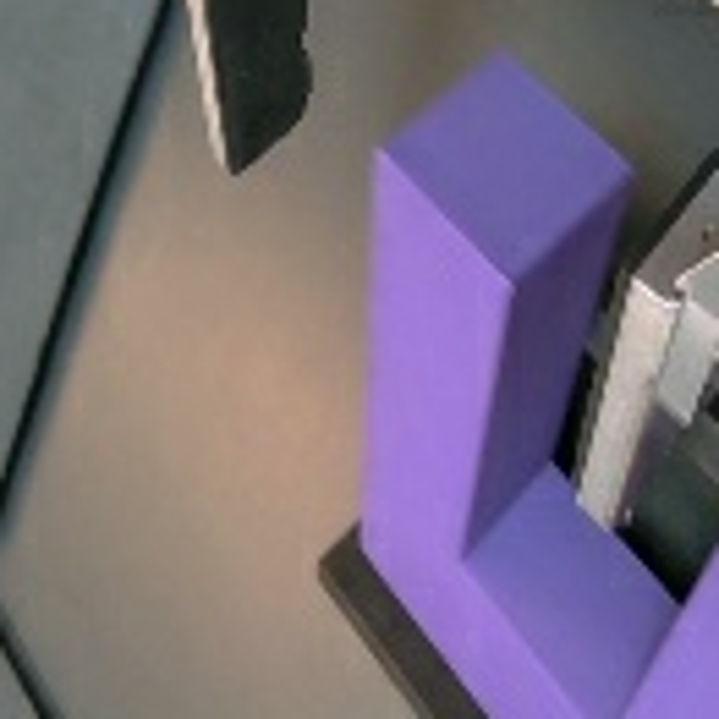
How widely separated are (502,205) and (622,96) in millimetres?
94

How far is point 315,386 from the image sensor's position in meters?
0.264

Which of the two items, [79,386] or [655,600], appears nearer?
[655,600]

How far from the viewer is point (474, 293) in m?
0.135

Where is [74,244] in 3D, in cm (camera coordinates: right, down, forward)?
(-10.3, -3.1, 31.4)

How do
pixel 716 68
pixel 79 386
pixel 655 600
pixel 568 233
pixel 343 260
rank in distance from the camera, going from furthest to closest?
pixel 79 386 → pixel 343 260 → pixel 716 68 → pixel 655 600 → pixel 568 233

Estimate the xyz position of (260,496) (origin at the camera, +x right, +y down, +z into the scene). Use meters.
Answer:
(-0.032, 0.034, 0.276)

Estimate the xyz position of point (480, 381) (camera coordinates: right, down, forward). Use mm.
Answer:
(20, 3, 143)

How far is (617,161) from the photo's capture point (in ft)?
0.464

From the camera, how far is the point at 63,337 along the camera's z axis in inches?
13.04

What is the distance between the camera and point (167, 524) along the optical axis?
11.83 inches

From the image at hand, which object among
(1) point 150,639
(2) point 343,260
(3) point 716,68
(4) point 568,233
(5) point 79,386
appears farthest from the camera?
(5) point 79,386

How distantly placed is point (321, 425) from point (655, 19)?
0.125 m

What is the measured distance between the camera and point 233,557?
28.3 cm

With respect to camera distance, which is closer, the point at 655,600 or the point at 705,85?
the point at 655,600

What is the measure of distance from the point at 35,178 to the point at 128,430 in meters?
0.073

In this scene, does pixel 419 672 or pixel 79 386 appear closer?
pixel 419 672

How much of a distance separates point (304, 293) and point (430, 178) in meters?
0.132

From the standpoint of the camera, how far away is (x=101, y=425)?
0.319 meters

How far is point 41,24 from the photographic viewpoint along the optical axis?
29.1 centimetres

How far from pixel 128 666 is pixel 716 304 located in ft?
0.856

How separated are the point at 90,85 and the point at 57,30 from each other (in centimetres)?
1.6

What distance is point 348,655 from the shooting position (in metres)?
0.256
